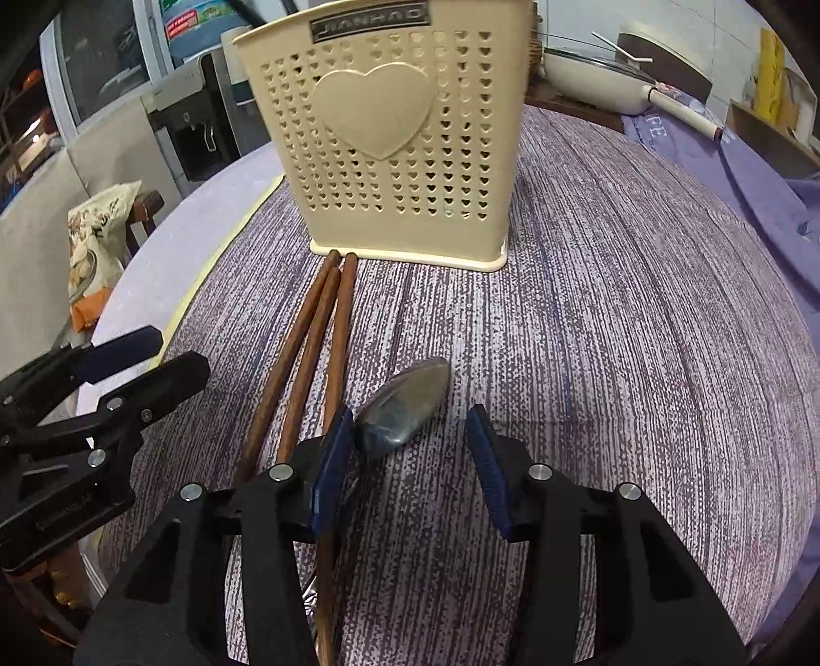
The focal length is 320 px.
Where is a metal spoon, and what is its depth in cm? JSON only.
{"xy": [405, 405], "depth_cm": 12.4}
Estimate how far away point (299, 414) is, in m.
0.135
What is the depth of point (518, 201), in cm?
22.6
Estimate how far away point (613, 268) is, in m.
0.175
